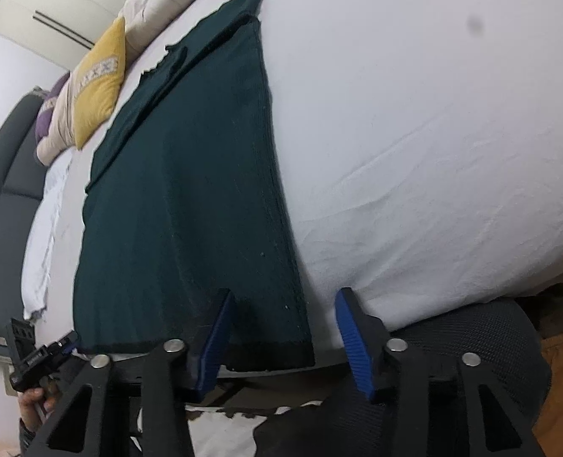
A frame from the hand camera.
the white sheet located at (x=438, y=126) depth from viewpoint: 11.6 centimetres
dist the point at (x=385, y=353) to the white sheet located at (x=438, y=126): 11.8 centimetres
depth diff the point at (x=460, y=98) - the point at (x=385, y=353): 3.8 centimetres
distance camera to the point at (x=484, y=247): 9.1 centimetres
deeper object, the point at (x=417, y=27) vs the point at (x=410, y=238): the point at (x=417, y=27)
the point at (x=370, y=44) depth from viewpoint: 15.8 centimetres
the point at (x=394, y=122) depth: 13.2 centimetres
